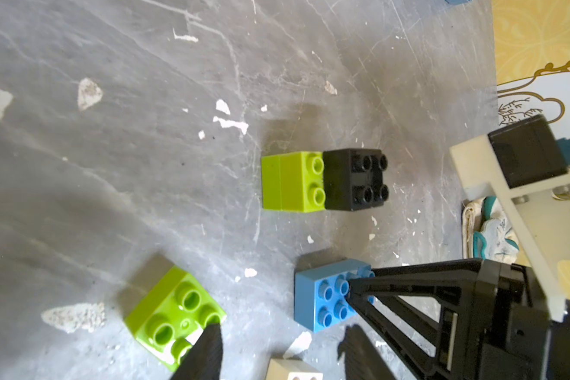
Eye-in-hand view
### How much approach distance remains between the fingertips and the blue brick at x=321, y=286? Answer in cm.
7.7

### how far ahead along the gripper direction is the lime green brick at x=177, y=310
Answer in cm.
2.8

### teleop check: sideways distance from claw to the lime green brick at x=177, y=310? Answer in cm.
4.5 to the left

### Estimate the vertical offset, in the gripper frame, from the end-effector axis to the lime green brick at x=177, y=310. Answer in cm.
2.0 down

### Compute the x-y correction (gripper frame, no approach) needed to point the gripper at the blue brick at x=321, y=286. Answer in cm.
2.8 to the right / 5.7 down

